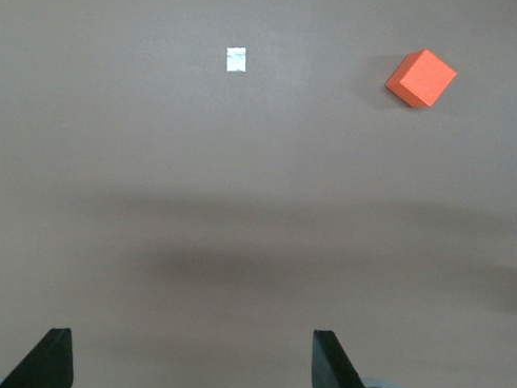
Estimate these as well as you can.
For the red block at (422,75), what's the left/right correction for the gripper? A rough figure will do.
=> 251 mm to the right.
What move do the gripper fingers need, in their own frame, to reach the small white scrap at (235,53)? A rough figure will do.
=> Approximately 30 mm to the right, 199 mm up and 380 mm forward.
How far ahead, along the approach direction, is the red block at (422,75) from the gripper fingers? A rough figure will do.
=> 332 mm or so.
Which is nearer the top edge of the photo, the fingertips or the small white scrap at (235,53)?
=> The small white scrap at (235,53) is closer to the top edge than the fingertips.
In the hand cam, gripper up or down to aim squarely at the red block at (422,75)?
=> That's a move up.
